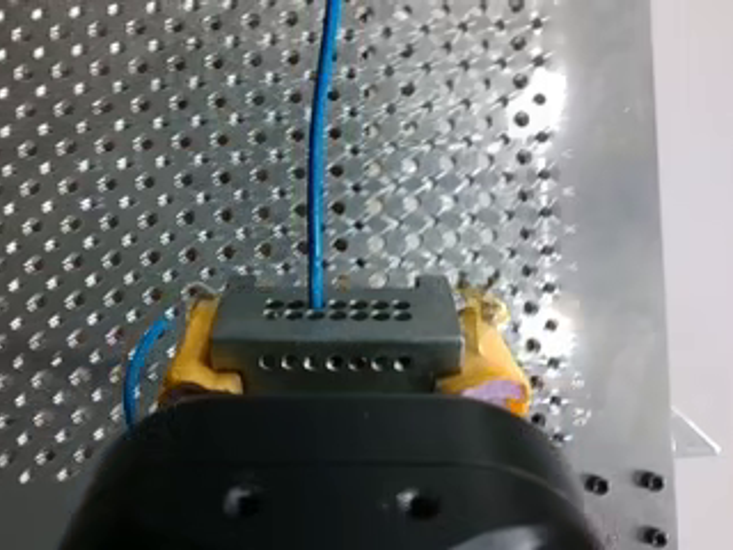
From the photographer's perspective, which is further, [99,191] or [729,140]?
[729,140]

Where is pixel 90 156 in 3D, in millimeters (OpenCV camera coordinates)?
(-146, -62, 358)

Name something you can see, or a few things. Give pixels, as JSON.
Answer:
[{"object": "grey connector", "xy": [333, 335]}]

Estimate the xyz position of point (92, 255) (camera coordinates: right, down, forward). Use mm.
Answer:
(-145, -10, 358)

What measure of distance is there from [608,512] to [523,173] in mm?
187

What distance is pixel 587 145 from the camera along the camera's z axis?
1.234 ft

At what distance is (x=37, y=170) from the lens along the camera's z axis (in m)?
0.356

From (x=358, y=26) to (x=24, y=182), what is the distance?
0.642ft

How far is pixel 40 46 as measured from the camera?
357 mm

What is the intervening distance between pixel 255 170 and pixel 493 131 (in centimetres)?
12.9

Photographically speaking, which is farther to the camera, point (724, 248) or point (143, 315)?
point (724, 248)

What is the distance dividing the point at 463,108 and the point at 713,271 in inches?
6.36

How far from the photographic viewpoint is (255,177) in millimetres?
367

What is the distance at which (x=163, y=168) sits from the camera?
1.184 ft

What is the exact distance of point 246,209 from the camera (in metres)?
0.364

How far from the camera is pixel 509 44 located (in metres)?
0.374

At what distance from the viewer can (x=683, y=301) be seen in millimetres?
382
